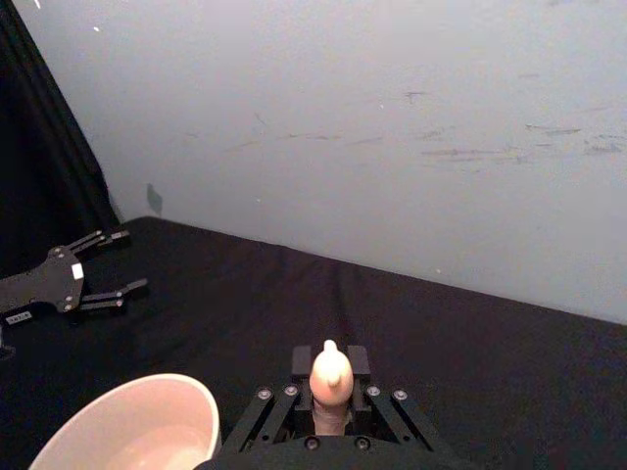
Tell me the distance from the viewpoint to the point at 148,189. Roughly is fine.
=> Around 82 cm
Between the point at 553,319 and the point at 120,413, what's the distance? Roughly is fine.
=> Around 39 cm
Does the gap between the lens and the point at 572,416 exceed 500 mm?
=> Nope
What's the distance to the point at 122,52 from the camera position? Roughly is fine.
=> Around 64 cm
